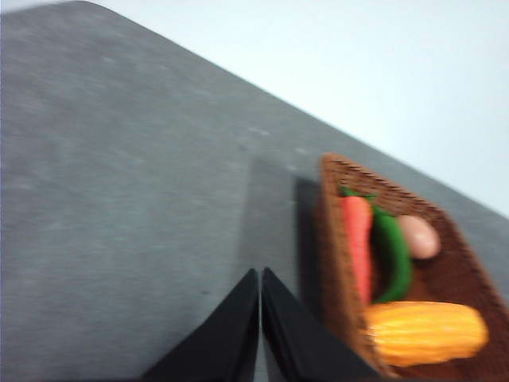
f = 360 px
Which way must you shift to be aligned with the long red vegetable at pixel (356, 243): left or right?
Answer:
Right, that's it.
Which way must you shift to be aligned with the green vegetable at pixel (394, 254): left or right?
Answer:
Right, that's it.
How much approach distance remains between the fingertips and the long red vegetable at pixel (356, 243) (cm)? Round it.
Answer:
About 20cm along the axis.
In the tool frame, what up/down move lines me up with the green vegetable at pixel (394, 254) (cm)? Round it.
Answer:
It's 12cm down in the gripper's frame.
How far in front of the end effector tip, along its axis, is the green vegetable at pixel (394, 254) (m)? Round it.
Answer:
Approx. 0.23m.
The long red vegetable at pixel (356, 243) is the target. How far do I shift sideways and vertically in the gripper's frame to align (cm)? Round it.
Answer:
It's 9cm to the right and 10cm down.
